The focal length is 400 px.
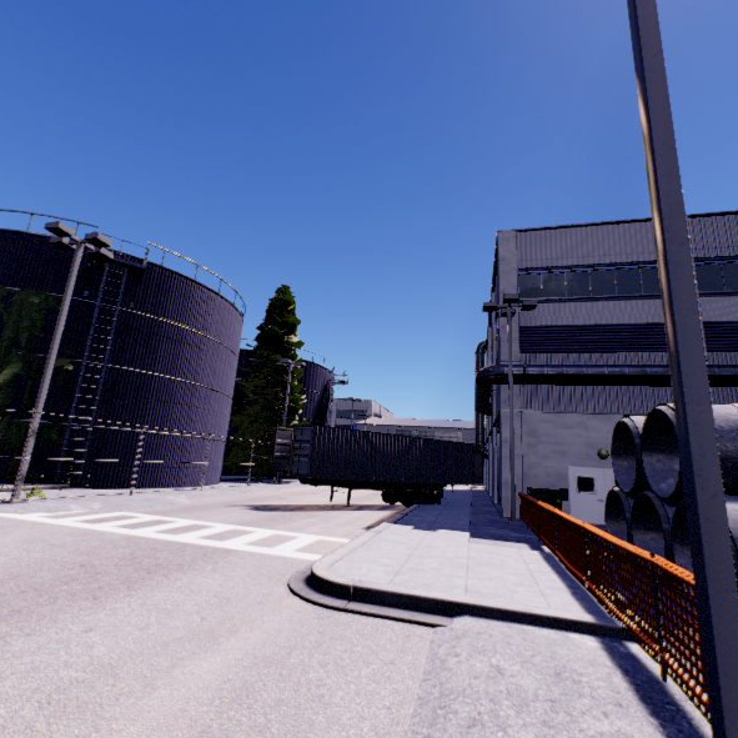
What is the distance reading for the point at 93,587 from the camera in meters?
6.37

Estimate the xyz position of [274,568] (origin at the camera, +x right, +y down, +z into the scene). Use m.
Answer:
(-1.95, 4.09, 8.18)

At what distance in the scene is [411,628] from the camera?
5.68 m

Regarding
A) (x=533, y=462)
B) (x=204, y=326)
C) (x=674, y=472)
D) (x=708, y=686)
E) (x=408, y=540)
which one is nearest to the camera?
(x=708, y=686)

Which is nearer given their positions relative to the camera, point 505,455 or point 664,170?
point 664,170

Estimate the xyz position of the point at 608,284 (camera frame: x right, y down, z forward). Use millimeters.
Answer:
(12226, -4328, 20559)

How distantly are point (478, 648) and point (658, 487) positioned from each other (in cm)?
626

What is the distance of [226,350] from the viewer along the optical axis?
27.3m

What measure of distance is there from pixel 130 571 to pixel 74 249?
14.6m

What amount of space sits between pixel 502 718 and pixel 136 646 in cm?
400

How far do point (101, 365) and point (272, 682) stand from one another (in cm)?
2063

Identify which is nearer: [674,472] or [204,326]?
[674,472]

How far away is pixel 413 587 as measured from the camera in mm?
6695

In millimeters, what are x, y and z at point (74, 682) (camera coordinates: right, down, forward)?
(-2833, 3012, 3819)

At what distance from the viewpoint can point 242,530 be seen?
12098mm

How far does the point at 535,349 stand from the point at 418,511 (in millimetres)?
10023

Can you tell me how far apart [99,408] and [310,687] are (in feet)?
66.9

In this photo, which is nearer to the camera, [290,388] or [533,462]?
[533,462]

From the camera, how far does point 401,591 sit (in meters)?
6.37

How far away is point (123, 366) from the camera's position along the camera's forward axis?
67.9 ft

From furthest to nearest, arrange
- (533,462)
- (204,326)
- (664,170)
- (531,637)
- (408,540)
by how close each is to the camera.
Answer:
(204,326)
(533,462)
(408,540)
(531,637)
(664,170)

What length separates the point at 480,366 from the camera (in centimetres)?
4368

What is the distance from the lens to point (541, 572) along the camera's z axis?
27.4 ft
